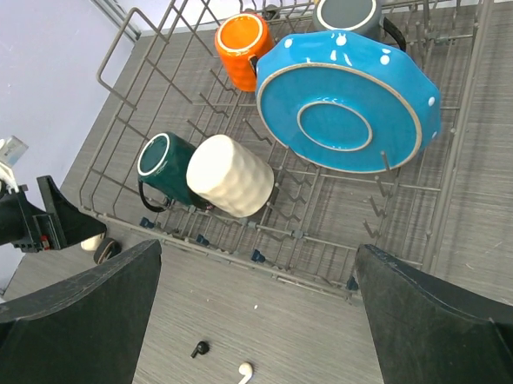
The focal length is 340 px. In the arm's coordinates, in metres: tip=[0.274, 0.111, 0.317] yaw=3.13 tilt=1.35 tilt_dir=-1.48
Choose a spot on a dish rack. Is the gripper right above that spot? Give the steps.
Dish rack: pixel (323, 212)
Where the gripper would land: (370, 326)
Error right in the image ≈ -0.043 m
Error up in the image ≈ 0.152 m
Image right, in the arm's axes = (cos(yaw), sin(yaw)) = (cos(3.13), sin(3.13)) = (-1.000, 0.012)
Image up, in the arm's axes = (-sin(yaw), cos(yaw)) = (-0.012, -1.000)
Move = error right · image right + error up · image up = -0.043 · (-1.000, 0.012) + 0.152 · (-0.012, -1.000) = (0.041, -0.153) m
New position = tip + move = (0.274, 0.111) + (0.041, -0.153) = (0.315, -0.042) m
Distance to move = √(0.041² + (-0.153)²) = 0.158 m
Lined up (within 0.02 m)? 0.158 ≥ 0.02, so no
